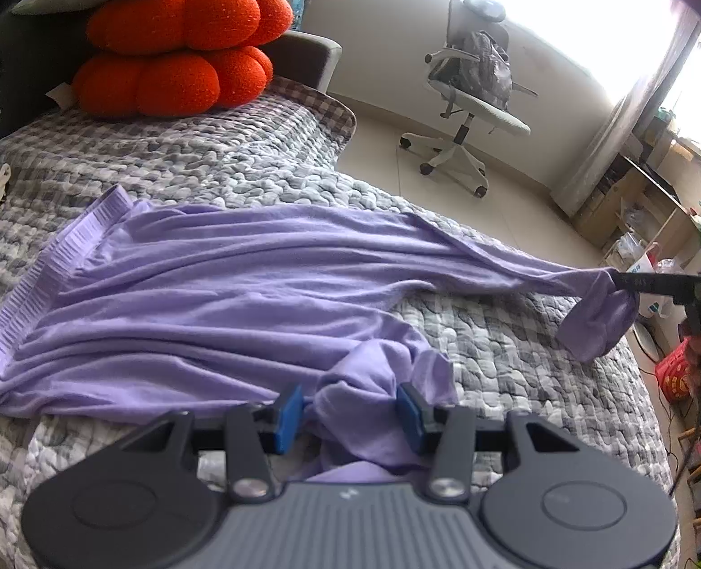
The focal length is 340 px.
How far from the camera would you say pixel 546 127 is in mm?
1936

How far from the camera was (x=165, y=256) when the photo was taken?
8.19 inches

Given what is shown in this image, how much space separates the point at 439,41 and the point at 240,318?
226.4 centimetres

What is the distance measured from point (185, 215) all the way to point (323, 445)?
19.3 centimetres

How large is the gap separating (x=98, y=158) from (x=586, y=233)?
2.65 m

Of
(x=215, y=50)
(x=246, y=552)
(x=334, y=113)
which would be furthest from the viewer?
(x=334, y=113)

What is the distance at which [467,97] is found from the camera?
1.34 meters

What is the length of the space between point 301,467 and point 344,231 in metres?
0.20

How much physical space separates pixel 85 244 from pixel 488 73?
174.4 cm

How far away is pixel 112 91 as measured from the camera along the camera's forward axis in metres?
0.34

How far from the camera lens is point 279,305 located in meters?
0.20

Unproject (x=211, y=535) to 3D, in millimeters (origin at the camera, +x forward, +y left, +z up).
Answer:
(44, 25, -44)

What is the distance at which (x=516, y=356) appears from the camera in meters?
0.26

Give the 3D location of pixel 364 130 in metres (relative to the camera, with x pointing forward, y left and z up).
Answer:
(1.817, -0.078, 0.897)

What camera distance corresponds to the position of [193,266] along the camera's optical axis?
8.11 inches

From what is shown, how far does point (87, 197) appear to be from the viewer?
0.25m

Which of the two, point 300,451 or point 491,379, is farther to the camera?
point 491,379

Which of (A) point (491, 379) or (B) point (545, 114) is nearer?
(A) point (491, 379)

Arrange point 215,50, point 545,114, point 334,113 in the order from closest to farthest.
point 215,50
point 334,113
point 545,114

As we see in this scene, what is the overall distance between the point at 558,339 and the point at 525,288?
65mm

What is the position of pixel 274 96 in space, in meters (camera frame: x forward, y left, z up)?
(0.618, 0.156, 0.396)

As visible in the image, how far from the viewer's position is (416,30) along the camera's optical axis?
1.66 m

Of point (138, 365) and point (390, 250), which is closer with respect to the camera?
point (138, 365)
